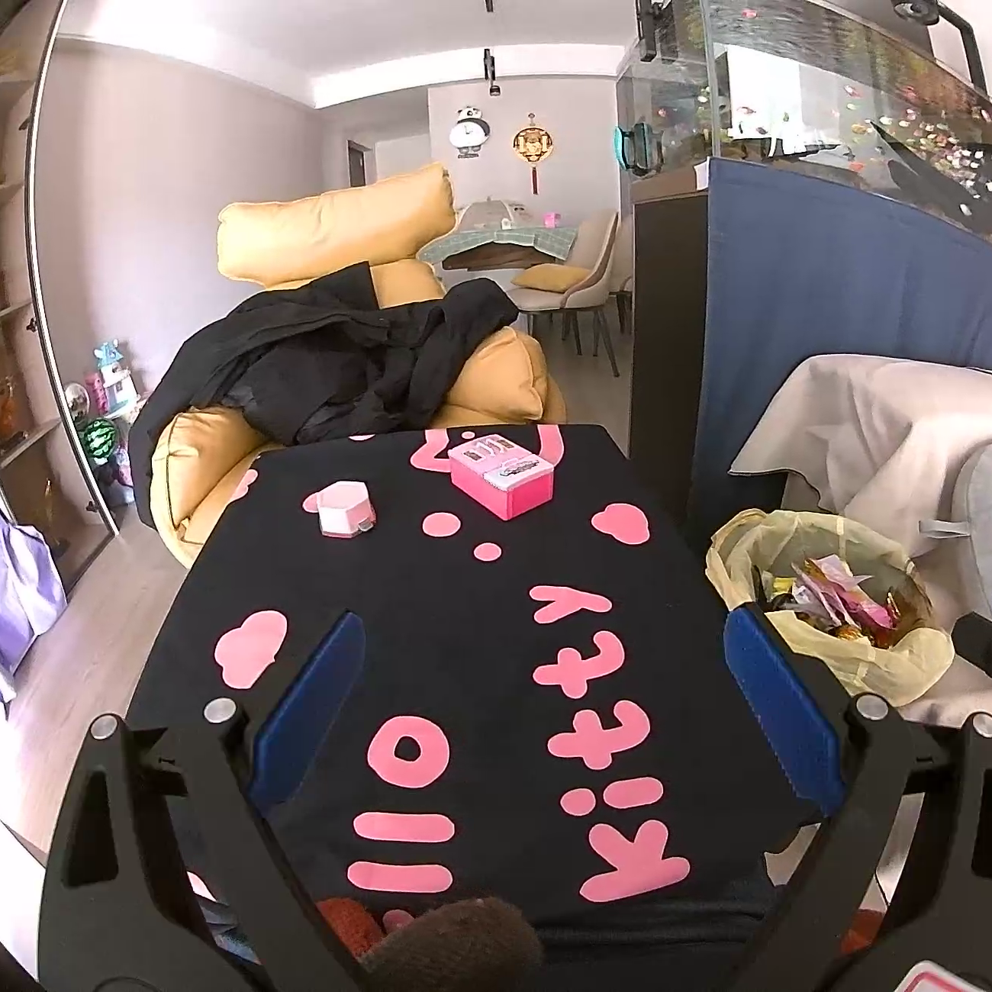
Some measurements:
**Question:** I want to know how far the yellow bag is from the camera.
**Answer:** 46.5cm

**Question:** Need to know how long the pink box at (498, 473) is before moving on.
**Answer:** 12.6cm

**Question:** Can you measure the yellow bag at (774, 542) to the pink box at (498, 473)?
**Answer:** 31.0cm

